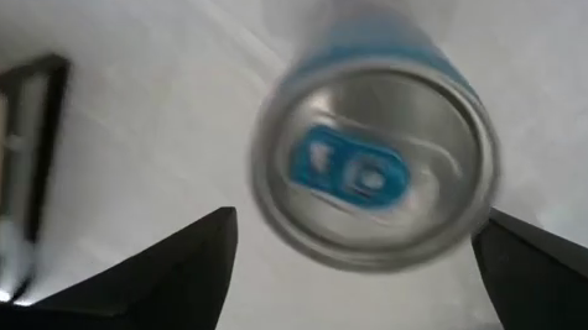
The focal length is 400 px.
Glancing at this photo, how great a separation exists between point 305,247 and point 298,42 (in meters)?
0.136

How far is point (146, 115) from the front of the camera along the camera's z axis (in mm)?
235

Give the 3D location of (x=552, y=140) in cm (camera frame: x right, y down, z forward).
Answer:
(14.2, -1.3, 21.1)

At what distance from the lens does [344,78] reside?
0.077m

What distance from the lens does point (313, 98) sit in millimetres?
81

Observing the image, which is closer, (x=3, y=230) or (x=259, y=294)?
(x=3, y=230)

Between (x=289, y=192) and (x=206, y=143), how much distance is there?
15.9cm

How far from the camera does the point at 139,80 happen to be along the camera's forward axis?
22.5 centimetres

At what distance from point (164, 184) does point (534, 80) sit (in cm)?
22.1

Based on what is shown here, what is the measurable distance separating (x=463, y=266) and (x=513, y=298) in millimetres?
190

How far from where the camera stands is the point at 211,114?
230 millimetres

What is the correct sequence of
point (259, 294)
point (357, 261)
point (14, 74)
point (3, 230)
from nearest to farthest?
1. point (357, 261)
2. point (14, 74)
3. point (3, 230)
4. point (259, 294)

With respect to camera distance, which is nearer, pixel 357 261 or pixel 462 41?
pixel 357 261

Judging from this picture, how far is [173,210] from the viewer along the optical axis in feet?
0.877

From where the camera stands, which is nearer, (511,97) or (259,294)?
(511,97)

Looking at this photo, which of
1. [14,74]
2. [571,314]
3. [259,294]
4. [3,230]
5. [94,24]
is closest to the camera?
[571,314]

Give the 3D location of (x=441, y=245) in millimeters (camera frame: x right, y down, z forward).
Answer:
(34, 19, 92)

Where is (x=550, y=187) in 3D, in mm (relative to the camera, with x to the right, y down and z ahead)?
(149, 13, 224)

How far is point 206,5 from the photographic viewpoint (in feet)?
0.658

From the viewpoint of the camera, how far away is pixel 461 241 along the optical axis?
9.3cm

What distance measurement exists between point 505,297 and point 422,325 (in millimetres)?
226

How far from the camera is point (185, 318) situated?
7.7cm
